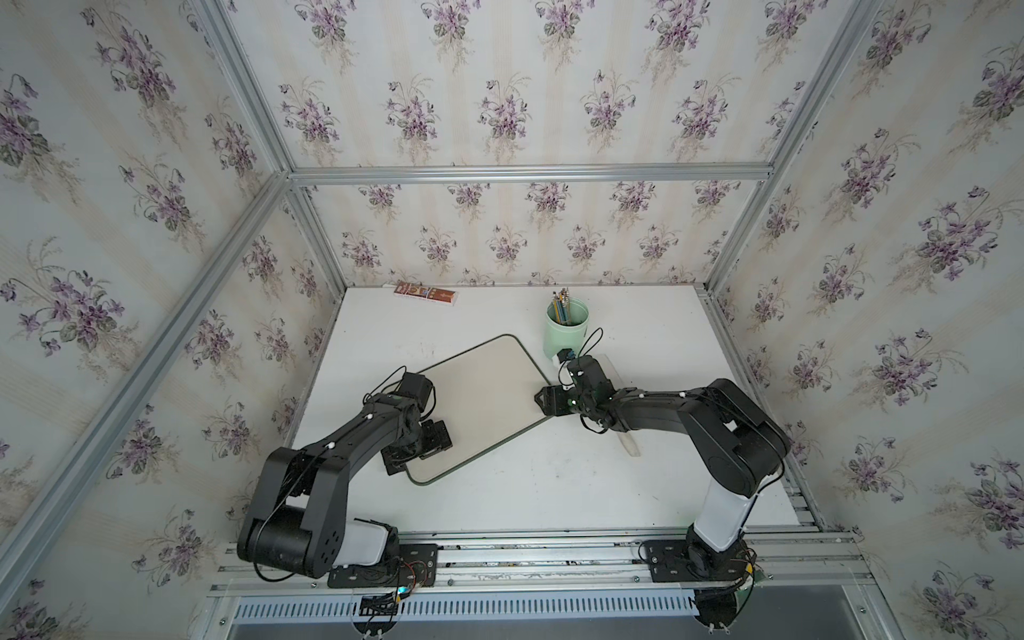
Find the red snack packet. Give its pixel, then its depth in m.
(433, 294), 1.200 m
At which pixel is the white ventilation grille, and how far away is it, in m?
(242, 610), 0.703 m
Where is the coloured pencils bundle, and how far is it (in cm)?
(561, 302), 95.3 cm
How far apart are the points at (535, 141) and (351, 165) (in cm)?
46.3
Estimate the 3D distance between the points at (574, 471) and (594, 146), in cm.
76.8
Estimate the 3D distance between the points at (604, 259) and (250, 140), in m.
0.945
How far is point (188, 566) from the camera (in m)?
0.683
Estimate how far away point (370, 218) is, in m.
1.090
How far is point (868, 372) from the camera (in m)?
0.768
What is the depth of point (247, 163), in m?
0.839
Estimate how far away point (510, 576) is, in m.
0.737
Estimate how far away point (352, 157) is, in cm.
95.9
